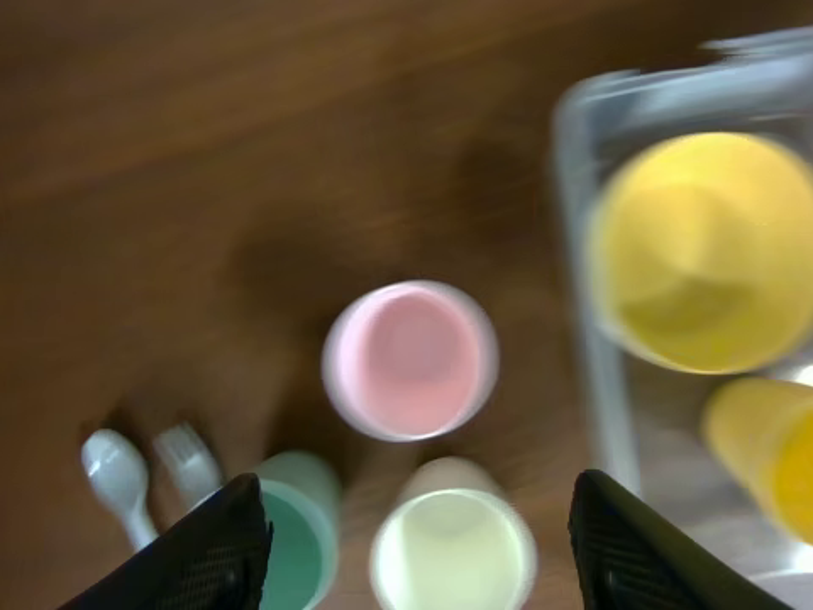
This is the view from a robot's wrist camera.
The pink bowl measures 3.1 inches across.
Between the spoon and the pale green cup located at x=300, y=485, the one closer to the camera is the pale green cup.
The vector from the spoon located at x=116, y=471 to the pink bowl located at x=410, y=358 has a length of 8.1 inches.
